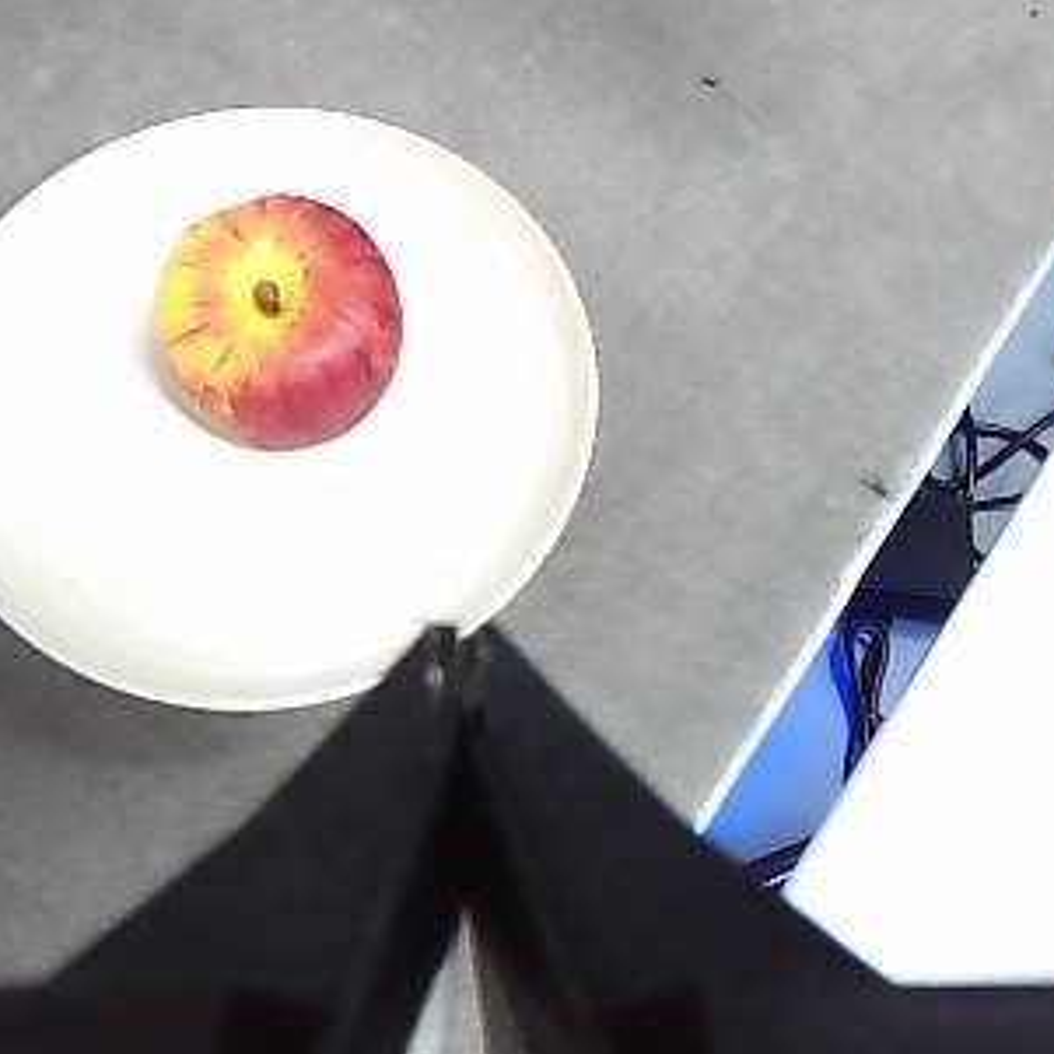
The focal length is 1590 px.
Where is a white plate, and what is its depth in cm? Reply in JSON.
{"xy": [190, 565], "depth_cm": 46.3}
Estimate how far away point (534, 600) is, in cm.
46.8
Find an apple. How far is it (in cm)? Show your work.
Position in the image: (274, 299)
Edges: (241, 203), (319, 439)
Span in pixels = sqrt((319 - 241)^2 + (439 - 203)^2) = 249 px
Physical span: about 7.5 cm
Distance from the camera = focal length * physical span / span in pixels = 1590 * 7.5 / 249 = 47.9 cm
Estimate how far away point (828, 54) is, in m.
0.57
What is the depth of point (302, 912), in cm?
8.5
